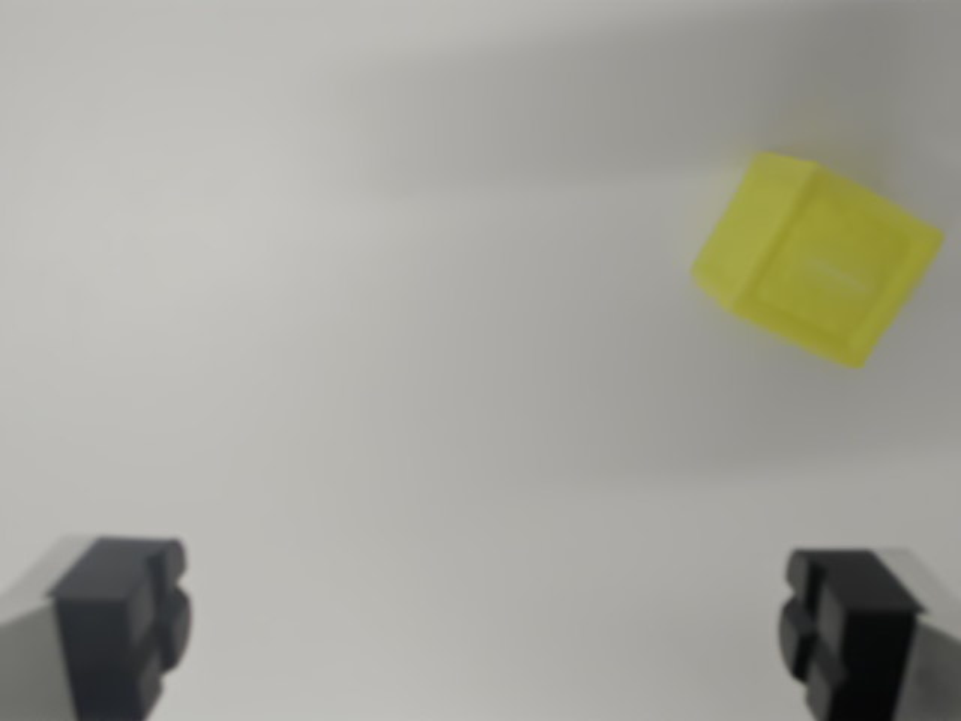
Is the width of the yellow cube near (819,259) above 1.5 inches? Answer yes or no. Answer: Yes.
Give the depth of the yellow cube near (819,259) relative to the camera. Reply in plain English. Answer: The z-distance from the camera to the yellow cube near (819,259) is 0.254 metres.
